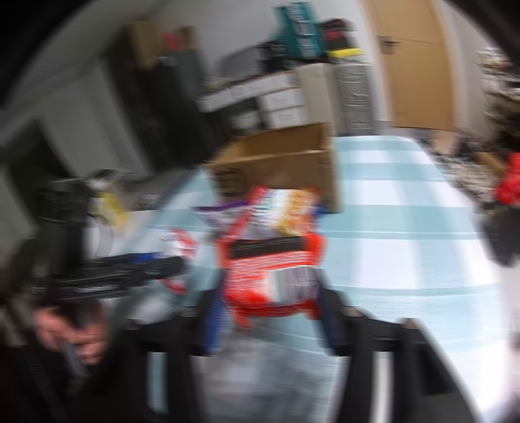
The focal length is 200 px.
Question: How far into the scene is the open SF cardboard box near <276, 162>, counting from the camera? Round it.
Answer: approx. 11 in

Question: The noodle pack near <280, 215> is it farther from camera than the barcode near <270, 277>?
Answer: yes

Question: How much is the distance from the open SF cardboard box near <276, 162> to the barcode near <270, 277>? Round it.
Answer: approx. 9 in

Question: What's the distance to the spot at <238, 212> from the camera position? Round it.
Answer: approx. 12 in

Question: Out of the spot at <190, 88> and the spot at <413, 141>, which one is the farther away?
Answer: the spot at <190, 88>

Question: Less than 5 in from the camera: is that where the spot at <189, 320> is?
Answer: yes

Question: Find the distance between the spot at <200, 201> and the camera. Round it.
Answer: approx. 20 in

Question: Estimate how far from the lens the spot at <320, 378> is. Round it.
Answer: approx. 6 in

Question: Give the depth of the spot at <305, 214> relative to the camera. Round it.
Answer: approx. 10 in

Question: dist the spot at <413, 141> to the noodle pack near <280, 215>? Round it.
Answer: approx. 21 in

